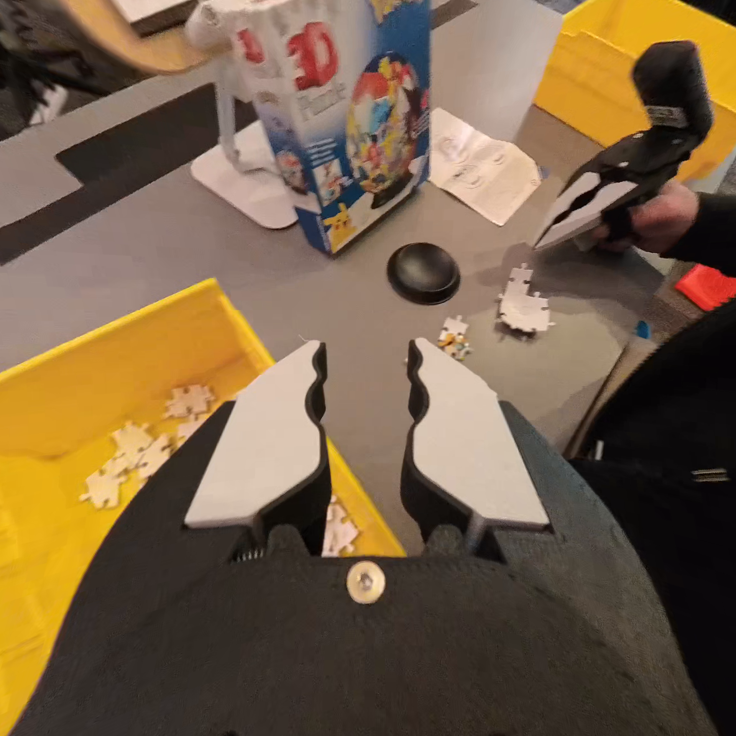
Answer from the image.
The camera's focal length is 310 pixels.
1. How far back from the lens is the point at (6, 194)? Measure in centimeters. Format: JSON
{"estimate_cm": 36.9}
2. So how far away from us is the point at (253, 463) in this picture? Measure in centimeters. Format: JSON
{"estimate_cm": 7.3}
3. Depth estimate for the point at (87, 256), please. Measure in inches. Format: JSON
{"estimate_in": 13.7}
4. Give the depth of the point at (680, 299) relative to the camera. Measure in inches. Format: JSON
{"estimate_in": 52.8}
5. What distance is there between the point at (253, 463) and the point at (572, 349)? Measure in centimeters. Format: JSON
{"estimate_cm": 38.9}
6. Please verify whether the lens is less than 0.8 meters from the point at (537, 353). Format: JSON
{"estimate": true}
